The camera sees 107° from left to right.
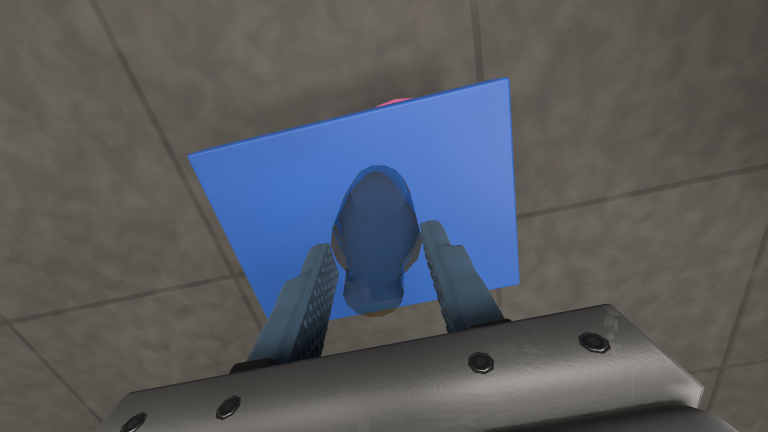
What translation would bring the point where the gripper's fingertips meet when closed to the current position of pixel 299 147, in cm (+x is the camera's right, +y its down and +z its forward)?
(-9.6, -9.7, 18.5)

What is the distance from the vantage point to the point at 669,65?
42.5 cm

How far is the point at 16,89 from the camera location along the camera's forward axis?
0.425m

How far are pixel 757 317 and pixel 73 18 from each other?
4.385ft

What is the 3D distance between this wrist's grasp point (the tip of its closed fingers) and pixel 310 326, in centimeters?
5.8

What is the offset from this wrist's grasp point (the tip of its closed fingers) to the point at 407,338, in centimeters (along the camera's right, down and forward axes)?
(5.4, 24.9, 47.4)

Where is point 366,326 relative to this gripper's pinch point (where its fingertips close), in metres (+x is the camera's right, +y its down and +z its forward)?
(-0.034, 0.217, 0.459)

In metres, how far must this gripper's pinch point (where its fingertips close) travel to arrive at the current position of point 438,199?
0.227

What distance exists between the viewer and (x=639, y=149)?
1.552 feet

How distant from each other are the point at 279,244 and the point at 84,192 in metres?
0.390

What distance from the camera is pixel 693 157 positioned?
48.0 cm

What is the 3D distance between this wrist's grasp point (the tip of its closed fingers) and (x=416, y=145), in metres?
0.215

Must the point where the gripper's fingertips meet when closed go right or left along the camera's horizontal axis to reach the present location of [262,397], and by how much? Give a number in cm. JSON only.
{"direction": "left", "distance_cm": 2.1}

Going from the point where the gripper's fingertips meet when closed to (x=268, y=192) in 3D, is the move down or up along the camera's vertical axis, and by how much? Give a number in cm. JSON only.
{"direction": "up", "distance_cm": 4.7}

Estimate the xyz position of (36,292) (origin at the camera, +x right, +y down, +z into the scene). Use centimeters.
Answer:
(-68.3, 15.0, 56.6)

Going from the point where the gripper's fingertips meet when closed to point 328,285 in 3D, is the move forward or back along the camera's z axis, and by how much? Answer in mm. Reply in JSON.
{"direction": "back", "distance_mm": 19}

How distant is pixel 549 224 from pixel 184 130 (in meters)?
0.636

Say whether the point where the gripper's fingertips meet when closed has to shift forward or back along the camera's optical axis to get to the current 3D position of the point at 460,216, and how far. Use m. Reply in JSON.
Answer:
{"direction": "forward", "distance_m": 0.222}

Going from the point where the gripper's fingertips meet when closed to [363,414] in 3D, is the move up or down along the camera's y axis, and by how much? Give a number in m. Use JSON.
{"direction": "down", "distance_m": 0.017}

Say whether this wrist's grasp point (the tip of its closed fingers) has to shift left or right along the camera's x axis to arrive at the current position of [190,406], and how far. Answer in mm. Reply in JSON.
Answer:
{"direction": "left", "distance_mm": 37}
